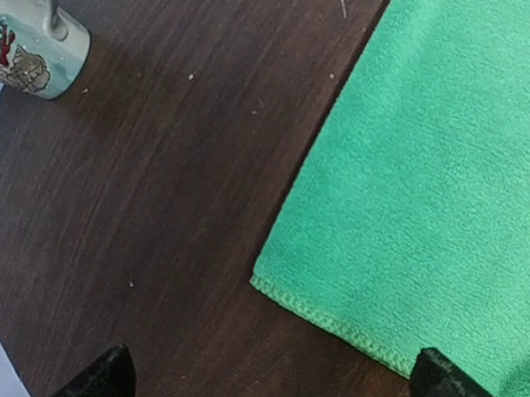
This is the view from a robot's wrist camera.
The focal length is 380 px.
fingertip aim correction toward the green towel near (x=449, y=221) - 7cm right and 1cm up
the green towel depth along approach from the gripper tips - 6cm
